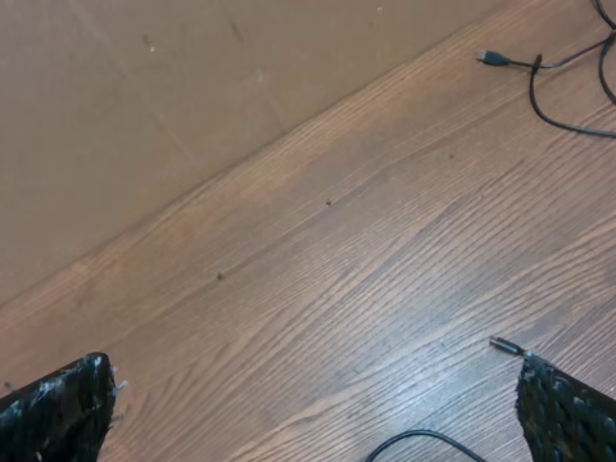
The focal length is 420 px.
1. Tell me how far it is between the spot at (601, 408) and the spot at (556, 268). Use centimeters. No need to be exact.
Around 46 cm, point to point.
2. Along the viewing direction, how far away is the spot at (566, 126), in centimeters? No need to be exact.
Around 54 cm.
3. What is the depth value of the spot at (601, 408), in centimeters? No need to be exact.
Close to 7 cm.
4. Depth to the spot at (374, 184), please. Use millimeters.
Looks like 583 mm.
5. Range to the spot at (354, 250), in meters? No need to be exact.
Its depth is about 0.54 m.
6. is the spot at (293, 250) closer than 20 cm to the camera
No.
